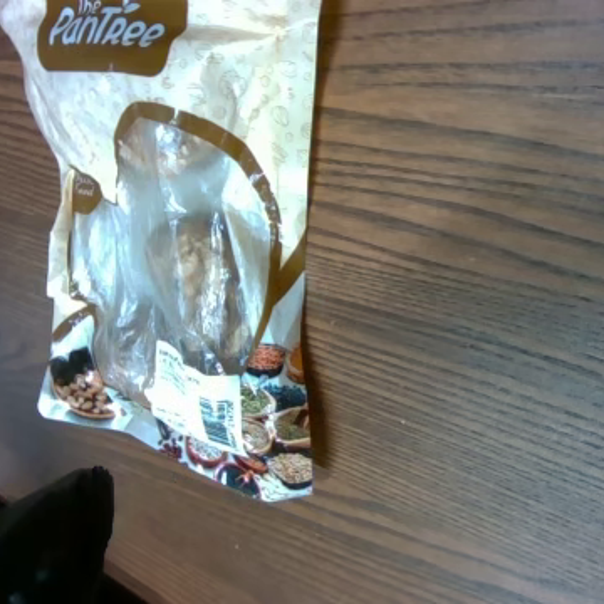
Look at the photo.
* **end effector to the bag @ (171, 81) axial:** 108mm
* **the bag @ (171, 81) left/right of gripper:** Left
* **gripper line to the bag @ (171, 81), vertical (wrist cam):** Up 63mm
